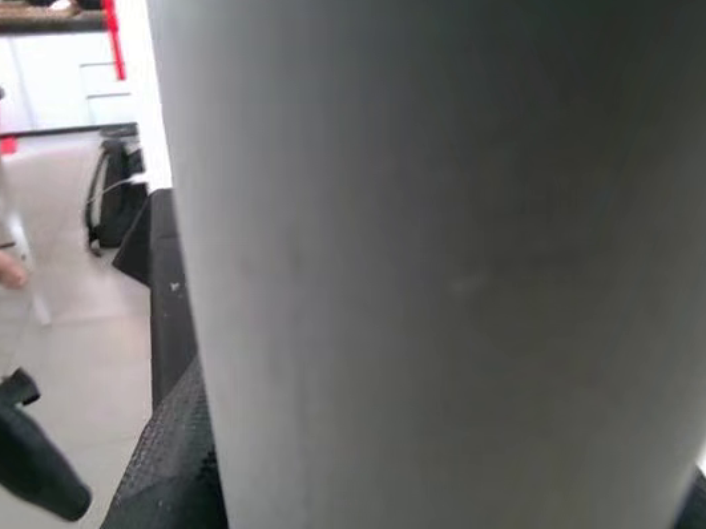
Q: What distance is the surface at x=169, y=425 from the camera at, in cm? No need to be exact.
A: It's 7 cm away.
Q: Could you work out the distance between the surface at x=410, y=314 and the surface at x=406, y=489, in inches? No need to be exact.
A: Somewhere around 1 in.
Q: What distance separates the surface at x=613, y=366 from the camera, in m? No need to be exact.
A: Around 0.06 m.
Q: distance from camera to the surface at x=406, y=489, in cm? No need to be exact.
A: 6 cm.
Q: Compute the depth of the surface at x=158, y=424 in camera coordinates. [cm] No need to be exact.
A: I'd say 7 cm.
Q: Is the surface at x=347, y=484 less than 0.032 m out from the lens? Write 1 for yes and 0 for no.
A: 0
